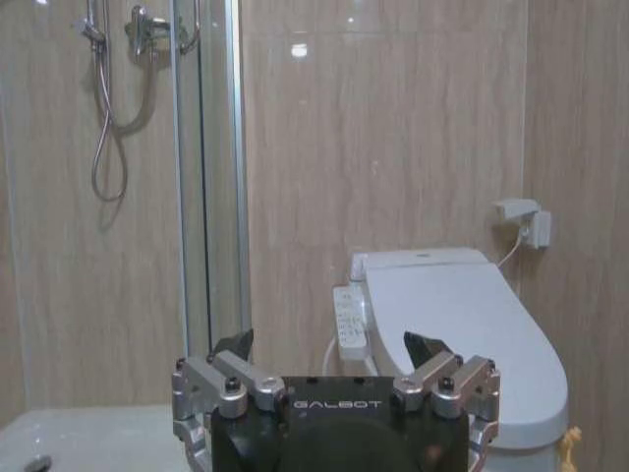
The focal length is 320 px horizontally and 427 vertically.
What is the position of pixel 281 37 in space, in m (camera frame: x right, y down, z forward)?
(-0.132, -0.572, 1.180)

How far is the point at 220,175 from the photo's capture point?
103.6 cm

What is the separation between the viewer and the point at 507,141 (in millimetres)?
1177

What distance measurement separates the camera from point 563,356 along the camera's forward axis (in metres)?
1.065

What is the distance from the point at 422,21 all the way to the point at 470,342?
0.935 meters

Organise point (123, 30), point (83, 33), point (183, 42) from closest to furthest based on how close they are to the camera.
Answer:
point (183, 42)
point (83, 33)
point (123, 30)

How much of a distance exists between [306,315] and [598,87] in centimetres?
105.5

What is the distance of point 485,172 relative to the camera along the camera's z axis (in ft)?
3.885

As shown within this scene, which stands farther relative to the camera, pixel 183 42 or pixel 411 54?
pixel 411 54

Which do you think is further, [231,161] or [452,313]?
[231,161]

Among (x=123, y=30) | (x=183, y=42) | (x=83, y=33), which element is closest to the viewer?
(x=183, y=42)

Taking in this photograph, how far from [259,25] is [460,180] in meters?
0.864

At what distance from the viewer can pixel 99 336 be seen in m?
1.175

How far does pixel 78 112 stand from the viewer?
115.2cm

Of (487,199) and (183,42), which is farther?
(487,199)

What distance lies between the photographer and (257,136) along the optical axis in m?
1.191

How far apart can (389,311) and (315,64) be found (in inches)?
29.97

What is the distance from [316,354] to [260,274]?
0.305 meters

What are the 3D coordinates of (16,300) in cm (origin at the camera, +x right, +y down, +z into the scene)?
(-110.1, 15.6, 116.9)

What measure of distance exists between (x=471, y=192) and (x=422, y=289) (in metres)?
0.518

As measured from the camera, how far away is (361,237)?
1213 mm

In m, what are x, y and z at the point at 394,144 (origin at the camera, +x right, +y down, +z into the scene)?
(0.292, -0.280, 1.201)

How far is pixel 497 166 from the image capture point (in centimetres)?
118.0
